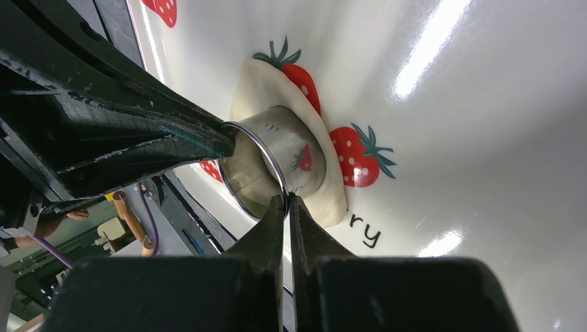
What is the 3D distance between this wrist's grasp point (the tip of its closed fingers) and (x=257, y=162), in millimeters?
44

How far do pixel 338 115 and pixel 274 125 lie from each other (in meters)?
0.033

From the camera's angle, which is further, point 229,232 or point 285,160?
point 229,232

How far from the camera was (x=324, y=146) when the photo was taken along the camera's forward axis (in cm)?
15.0

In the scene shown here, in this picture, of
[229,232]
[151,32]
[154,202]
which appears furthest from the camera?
[154,202]

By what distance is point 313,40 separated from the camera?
0.131 m

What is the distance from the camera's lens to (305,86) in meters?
0.147

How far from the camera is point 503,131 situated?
9.4 centimetres

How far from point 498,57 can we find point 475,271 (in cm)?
7.9

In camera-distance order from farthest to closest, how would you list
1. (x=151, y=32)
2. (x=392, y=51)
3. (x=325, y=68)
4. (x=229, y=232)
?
(x=229, y=232) > (x=151, y=32) > (x=325, y=68) > (x=392, y=51)

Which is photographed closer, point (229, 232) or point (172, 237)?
point (229, 232)

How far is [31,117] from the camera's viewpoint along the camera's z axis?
0.355ft

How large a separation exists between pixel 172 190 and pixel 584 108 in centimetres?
43.1

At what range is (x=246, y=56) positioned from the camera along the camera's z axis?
16.9 centimetres

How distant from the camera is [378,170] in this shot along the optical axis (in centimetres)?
13.7

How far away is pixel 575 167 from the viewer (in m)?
0.085

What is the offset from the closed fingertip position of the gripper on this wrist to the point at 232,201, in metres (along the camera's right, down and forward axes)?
(-0.054, 0.015, 0.129)

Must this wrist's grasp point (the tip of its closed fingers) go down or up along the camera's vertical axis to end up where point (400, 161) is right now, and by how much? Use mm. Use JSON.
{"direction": "up", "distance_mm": 20}

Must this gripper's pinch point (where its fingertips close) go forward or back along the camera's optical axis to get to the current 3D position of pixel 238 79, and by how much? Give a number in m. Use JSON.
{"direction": "forward", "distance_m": 0.034}

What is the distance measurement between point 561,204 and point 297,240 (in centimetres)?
8.2

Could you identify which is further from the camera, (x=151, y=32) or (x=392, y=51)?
(x=151, y=32)

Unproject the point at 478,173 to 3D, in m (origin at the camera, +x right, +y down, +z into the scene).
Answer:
(0.066, 0.002, 0.105)

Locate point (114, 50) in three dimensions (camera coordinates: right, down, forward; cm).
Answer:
(-7.4, -4.8, 12.3)

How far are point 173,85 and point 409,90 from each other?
0.212m

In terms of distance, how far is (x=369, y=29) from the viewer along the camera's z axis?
0.110 meters

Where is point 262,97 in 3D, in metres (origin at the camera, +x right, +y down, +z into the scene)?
(-0.017, -0.040, 0.170)

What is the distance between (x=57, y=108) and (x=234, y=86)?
0.098 meters
